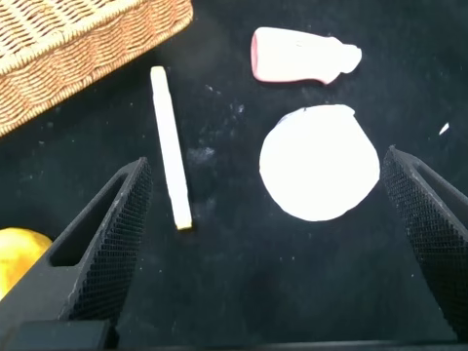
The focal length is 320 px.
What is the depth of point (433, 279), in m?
0.093
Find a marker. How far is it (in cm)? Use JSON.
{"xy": [170, 146], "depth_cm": 27.5}
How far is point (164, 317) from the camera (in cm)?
24.5
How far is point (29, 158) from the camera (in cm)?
26.0
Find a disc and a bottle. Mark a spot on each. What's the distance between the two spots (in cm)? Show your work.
Disc: pixel (318, 166), depth ≈ 27.3 cm
Bottle: pixel (301, 56), depth ≈ 31.2 cm
Offset in the image plane ≈ 11.0 cm
Depth offset = 31.2 - 27.3 = 3.9 cm
Total distance = √(offset in the image plane² + depth offset²) = √(11.0² + 3.9²) = 11.7 cm
